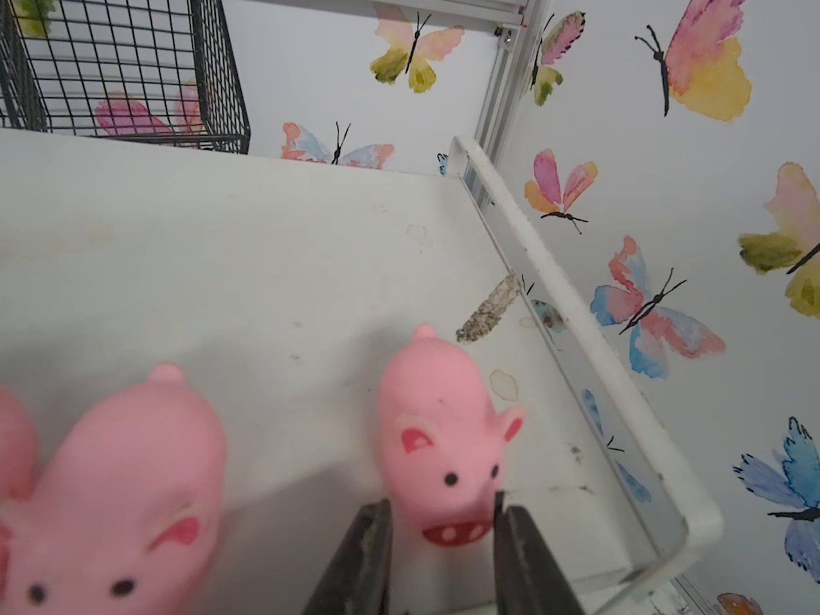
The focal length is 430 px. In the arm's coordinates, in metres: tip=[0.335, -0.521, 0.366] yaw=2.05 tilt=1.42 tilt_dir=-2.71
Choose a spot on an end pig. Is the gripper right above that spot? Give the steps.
End pig: at (439, 424)
Going straight down, the gripper lands at: (438, 521)
Offset right in the picture ≈ -0.004 m
Offset up in the picture ≈ 0.011 m
Picture right, in the arm's axes = (cos(yaw), sin(yaw)) = (cos(2.05), sin(2.05)) = (-0.461, 0.887)
Picture up, in the arm's axes = (-sin(yaw), cos(yaw)) = (-0.887, -0.461)
Move = offset right · picture right + offset up · picture up = -0.004 · (-0.461, 0.887) + 0.011 · (-0.887, -0.461) = (-0.008, -0.009) m
Target = tip + move = (0.335, -0.521) + (-0.008, -0.009) = (0.327, -0.530) m
Length of the move = √((-0.008)² + (-0.009)²) = 0.012 m
Lined up (within 0.02 m)? 0.012 < 0.02, so yes
